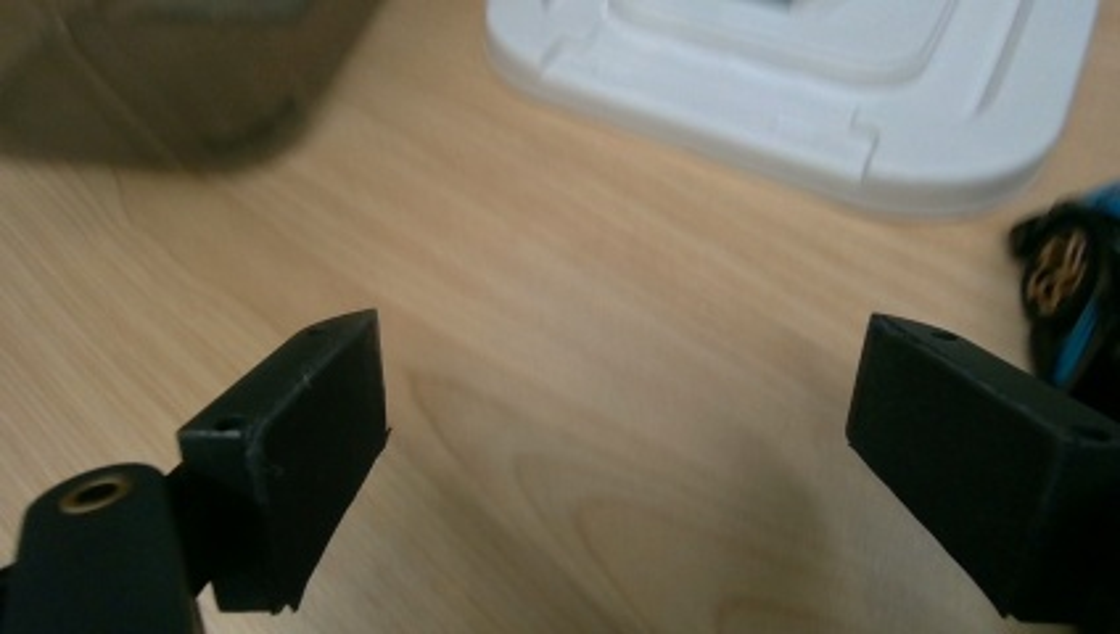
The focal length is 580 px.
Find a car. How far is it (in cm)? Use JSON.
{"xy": [1076, 299], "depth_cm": 11.1}
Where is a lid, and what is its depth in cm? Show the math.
Position in the image: (817, 91)
Edges: (571, 106), (1068, 106)
Apparent size = 1068 - 571 = 497 px
Actual size ≈ 12.8 cm
Distance from the camera = focal length · actual size / apparent size = 580 · 12.8 / 497 = 14.9 cm
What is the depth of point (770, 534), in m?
0.105
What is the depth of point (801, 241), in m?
0.141
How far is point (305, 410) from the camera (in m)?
0.067
